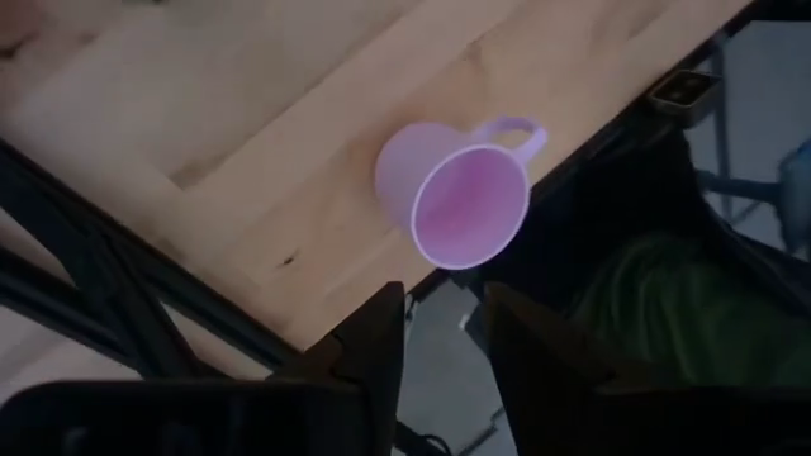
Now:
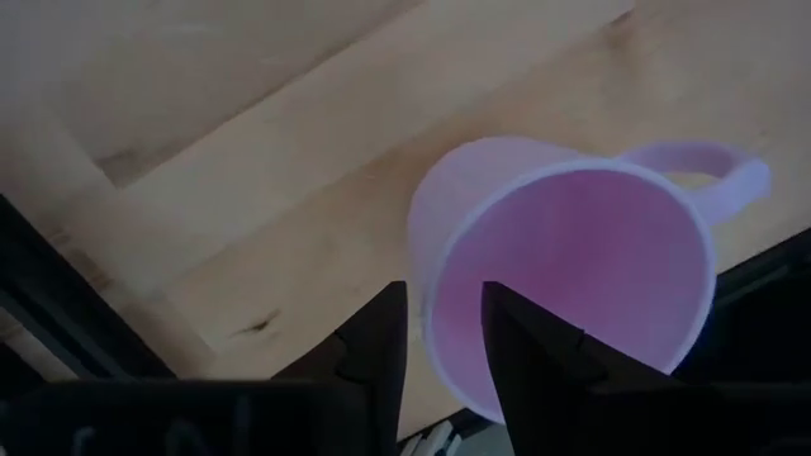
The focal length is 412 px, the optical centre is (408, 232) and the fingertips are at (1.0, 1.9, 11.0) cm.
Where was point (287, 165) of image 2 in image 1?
[294, 157]
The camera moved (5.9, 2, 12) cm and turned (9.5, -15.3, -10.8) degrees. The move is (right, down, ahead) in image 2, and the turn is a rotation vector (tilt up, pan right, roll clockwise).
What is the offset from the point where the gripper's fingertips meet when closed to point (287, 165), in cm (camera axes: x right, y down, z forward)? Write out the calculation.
In image 1: (294, 157)
Lens distortion: small
With the camera's turn undone = (294, 157) rotated by (-9.5, 15.3, 10.8) degrees = (416, 219)
Parallax in x = 416 - 287 = 129 px
Pixels from centre = 416 - 408 = 8 px
Depth = (focal length × move right - pixels from centre × move ahead) / parallax = (412 × 5.9 - 8 × 12) / 129 = (2430.8 - 96) / 129 = 2334.8 / 129 = 18.1 cm
Right of the camera = (x - centre x) × depth / focal length = (287 - 408) × 18.1 / 412 = -5.3 cm
Down from the camera = (y - centre y) × depth / focal length = (165 - 232) × 18.1 / 412 = -2.9 cm
Offset = (right, down, depth) - fingertips = (-5.3, -2.9, 18.1) - (1.0, 1.9, 11.0) = (-6.3, -4.8, 7.1) cm
Between the fingers? no
